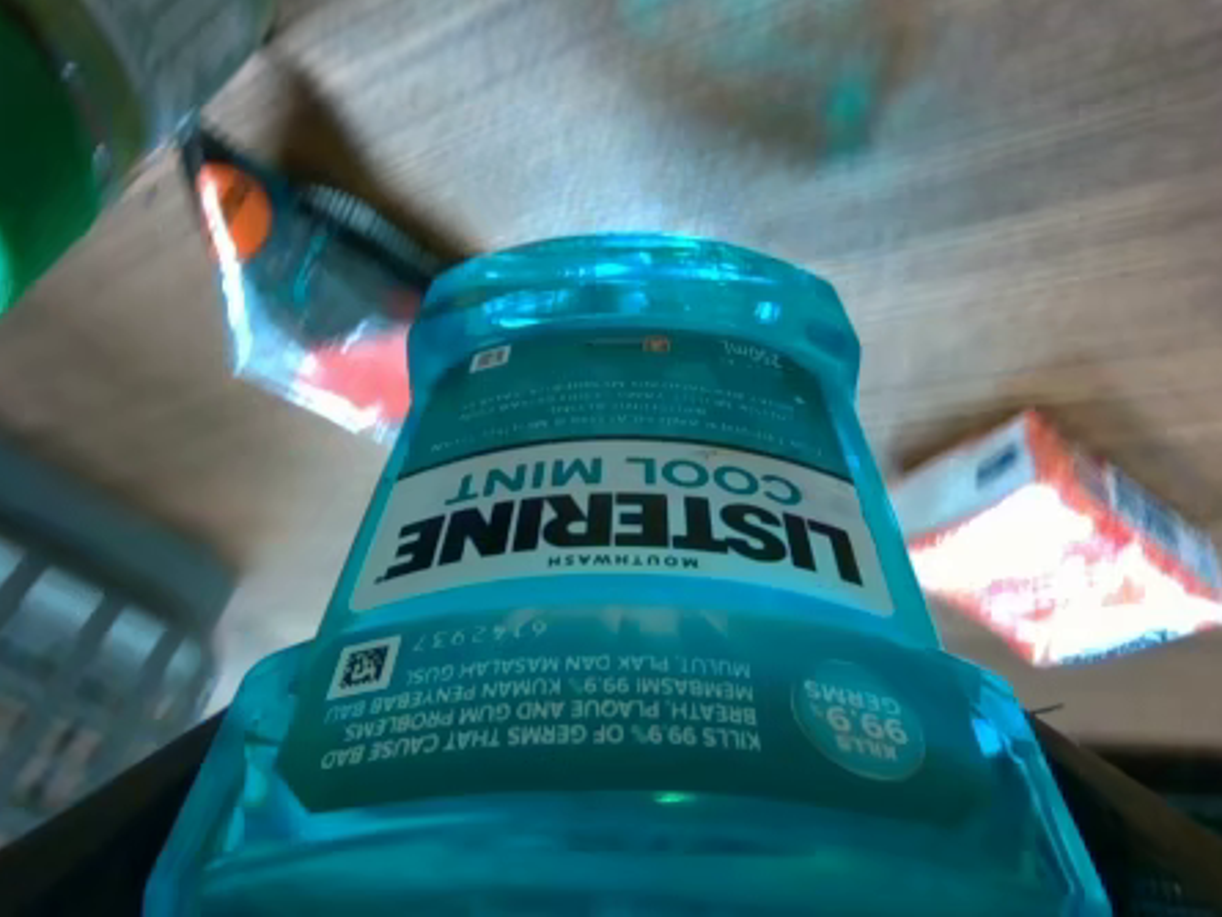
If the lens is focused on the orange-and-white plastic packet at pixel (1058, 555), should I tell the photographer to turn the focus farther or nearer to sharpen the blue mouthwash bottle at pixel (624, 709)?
nearer
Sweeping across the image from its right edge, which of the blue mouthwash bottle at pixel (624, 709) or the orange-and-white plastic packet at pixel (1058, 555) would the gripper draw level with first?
the orange-and-white plastic packet
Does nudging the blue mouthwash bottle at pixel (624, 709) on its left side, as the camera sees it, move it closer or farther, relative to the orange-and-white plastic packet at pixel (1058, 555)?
closer
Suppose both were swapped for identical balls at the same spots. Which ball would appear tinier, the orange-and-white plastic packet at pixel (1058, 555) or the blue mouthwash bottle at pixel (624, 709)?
the orange-and-white plastic packet
